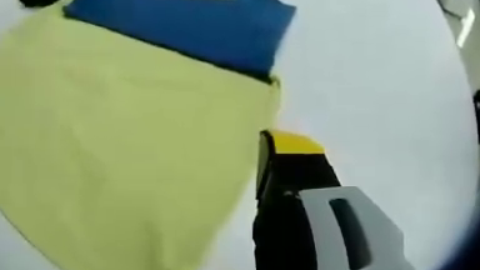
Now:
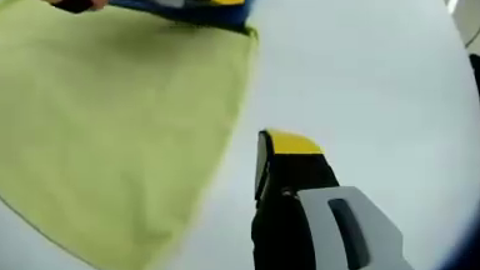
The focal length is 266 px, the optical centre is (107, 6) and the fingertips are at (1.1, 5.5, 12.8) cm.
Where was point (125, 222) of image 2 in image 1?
[138, 256]
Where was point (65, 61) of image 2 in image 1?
[83, 91]
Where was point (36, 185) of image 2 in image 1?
[51, 216]
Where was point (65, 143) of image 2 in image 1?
[80, 174]
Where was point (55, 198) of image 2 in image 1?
[69, 229]
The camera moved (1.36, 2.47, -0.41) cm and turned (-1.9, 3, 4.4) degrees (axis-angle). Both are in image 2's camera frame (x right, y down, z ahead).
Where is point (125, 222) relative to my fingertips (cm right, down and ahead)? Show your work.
In image 1: (138, 256)
Lens distortion: too large to triangulate
Depth: about 12.7 cm
Right of the camera: about 1.1 cm
Down from the camera: about 13.7 cm
Offset = (right, down, depth) - fingertips = (1.1, 13.7, 12.7) - (1.1, 5.5, 12.8) = (0.0, 8.2, -0.1) cm
Between the fingers? no
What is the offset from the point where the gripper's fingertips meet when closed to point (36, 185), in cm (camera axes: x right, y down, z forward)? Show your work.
In image 1: (51, 216)
Lens distortion: too large to triangulate
Depth: about 16.0 cm
Right of the camera: about -5.3 cm
Down from the camera: about 13.4 cm
Offset = (right, down, depth) - fingertips = (-5.3, 13.4, 16.0) - (1.1, 5.5, 12.8) = (-6.4, 7.9, 3.2) cm
Between the fingers? no
